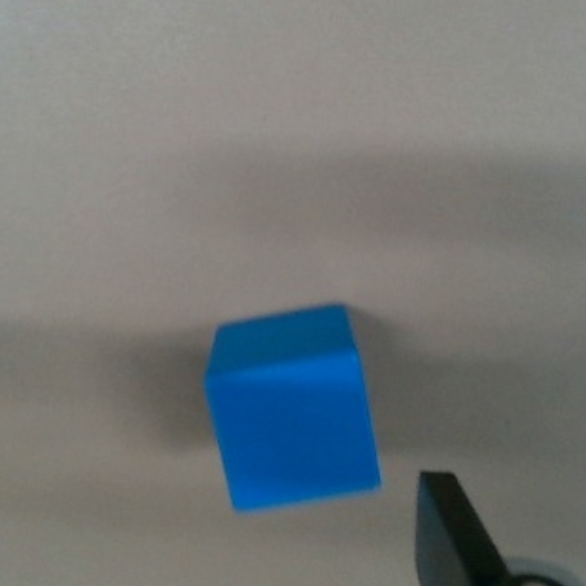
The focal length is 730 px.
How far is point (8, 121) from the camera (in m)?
0.262
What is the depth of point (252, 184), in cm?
26.3
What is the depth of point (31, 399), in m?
0.284
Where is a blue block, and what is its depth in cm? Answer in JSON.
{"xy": [293, 405], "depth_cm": 23.0}
